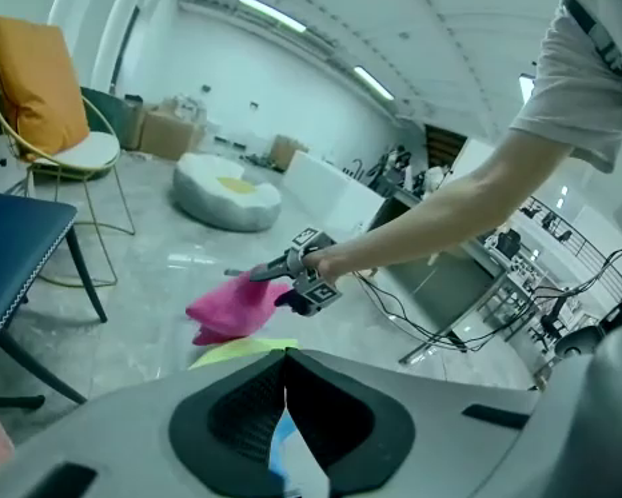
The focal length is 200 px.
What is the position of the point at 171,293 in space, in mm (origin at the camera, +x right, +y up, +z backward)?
(-571, -184, -701)

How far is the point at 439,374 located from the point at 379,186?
14.974 ft

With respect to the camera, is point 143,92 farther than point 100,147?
Yes

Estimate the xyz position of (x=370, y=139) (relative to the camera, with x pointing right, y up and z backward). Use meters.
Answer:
(1.756, 3.102, -5.379)

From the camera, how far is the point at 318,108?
14.232 feet

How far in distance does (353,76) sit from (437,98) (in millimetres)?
1902

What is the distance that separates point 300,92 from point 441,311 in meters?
4.93

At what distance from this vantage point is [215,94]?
10.718ft

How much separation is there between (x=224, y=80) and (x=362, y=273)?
446.3cm

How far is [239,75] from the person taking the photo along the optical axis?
323.7cm

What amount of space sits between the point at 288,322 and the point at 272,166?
3.37 meters

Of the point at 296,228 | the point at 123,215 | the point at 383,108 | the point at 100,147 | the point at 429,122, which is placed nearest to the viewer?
the point at 100,147

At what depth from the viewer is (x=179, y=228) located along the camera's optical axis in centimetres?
104.0

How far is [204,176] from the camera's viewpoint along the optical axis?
119.6 centimetres

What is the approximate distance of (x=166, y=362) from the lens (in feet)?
1.62

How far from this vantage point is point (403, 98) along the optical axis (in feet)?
12.67

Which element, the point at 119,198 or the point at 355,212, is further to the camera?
the point at 355,212

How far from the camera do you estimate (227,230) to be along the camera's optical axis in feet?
4.21

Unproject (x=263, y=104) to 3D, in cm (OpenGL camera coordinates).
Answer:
(-94.5, 319.6, -382.0)

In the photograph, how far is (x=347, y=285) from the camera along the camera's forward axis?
58.71 inches

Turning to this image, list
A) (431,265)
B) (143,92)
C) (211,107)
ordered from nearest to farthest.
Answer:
1. (431,265)
2. (143,92)
3. (211,107)

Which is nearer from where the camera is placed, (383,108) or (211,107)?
(211,107)

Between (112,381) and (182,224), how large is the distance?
3.083 feet
